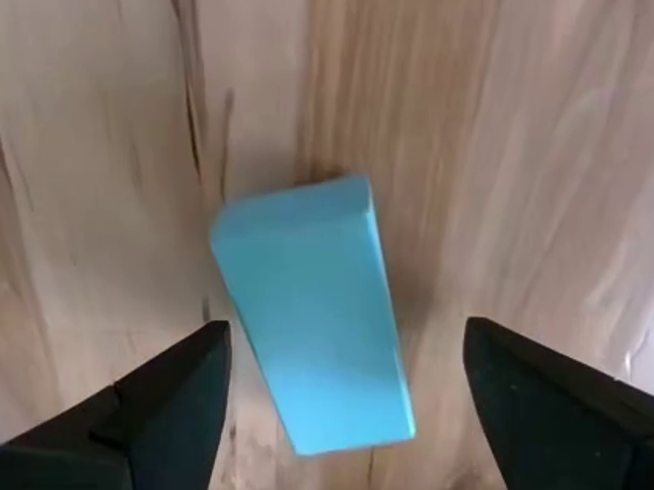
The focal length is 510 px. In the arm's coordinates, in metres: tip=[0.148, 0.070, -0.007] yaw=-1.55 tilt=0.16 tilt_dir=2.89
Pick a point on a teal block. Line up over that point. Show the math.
Teal block: at (312, 318)
Where the gripper would land: (353, 338)
Offset right in the image ≈ -0.009 m
Offset up in the image ≈ 0.013 m
Image right, in the arm's axes = (cos(yaw), sin(yaw)) = (cos(-1.55), sin(-1.55)) = (0.021, -1.000)
Image up, in the arm's axes = (-sin(yaw), cos(yaw)) = (1.000, 0.021)
Move = offset right × image right + offset up × image up = -0.009 × (0.021, -1.000) + 0.013 × (1.000, 0.021) = (0.013, 0.009) m
New position = tip + move = (0.148, 0.070) + (0.013, 0.009) = (0.161, 0.079) m
Length of the move = √(0.013² + 0.009²) = 0.016 m
Lined up before the move (within 0.02 m)? 0.016 < 0.02, so yes
